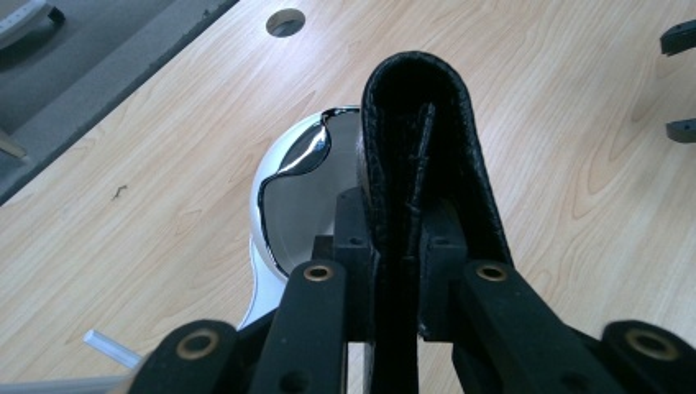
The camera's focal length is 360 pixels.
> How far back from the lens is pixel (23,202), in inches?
Approx. 14.7 inches.
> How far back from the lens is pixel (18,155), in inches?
Approx. 46.1 inches.
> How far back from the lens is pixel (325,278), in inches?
Approx. 2.8 inches.
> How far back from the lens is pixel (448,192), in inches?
Approx. 3.8 inches.
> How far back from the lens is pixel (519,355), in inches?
Approx. 2.0 inches.
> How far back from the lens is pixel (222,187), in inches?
Approx. 13.7 inches.
